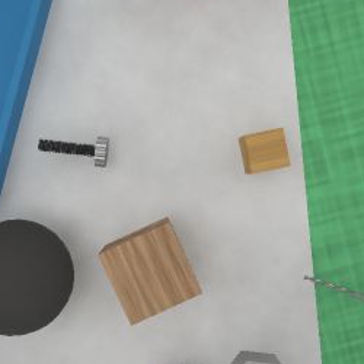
Report the depth value at the ball at (13,277).

roughly 0.271 m

Let me know the depth of the block at (149,271).

roughly 0.296 m

distance the point at (278,125) and the cube at (264,150)

roughly 0.033 m

